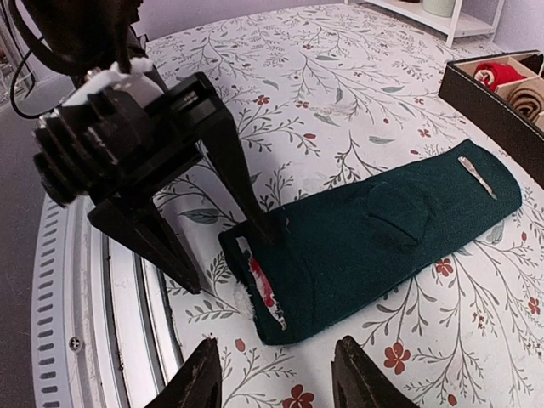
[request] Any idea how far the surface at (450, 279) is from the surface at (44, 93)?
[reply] 694 millimeters
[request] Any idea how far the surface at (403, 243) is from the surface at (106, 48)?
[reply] 221 millimeters
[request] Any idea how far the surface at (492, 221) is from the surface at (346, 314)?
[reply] 143 millimeters
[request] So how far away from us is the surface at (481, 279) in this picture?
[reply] 167 millimeters
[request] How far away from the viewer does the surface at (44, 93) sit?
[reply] 428 millimeters
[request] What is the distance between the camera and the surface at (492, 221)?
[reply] 185 millimeters
